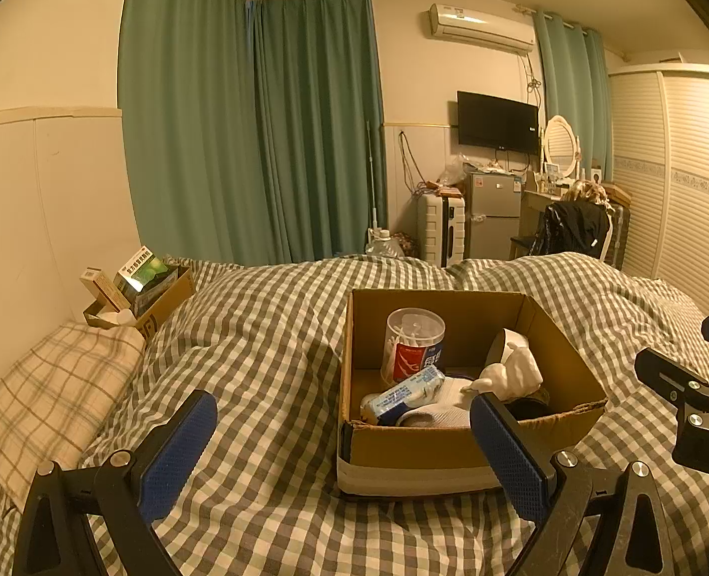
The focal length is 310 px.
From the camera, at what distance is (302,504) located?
0.177 metres

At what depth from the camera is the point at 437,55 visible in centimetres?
182.1

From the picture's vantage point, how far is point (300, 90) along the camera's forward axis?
78.06 inches

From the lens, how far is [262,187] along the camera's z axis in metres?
2.184

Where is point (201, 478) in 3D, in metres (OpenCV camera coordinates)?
(-0.110, 0.137, 0.172)

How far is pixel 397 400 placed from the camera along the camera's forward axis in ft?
0.758

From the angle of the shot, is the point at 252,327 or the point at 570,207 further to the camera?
the point at 570,207

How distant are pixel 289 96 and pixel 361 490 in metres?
2.456

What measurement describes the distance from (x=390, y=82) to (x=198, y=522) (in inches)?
99.18

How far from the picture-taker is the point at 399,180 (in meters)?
2.228

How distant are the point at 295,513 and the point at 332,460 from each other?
0.070 m

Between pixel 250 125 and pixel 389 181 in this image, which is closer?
pixel 250 125

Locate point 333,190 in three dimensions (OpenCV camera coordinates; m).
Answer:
(-0.155, -0.750, 2.283)

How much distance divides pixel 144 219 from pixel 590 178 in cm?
310.4

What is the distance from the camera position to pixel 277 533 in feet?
0.461

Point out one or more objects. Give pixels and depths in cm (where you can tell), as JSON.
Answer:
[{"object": "blue-white packet", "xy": [406, 395], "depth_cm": 23.5}, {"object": "rolled white towel", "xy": [511, 371], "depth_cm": 24.6}, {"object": "smaller cardboard box", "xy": [164, 298], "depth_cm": 47.8}, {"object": "open cardboard box", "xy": [571, 359], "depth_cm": 23.3}, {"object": "plaid pillow", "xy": [54, 394]}, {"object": "fridge", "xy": [494, 214], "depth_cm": 191.8}]

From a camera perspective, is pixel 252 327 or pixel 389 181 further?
pixel 389 181

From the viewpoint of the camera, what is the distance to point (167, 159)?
934mm
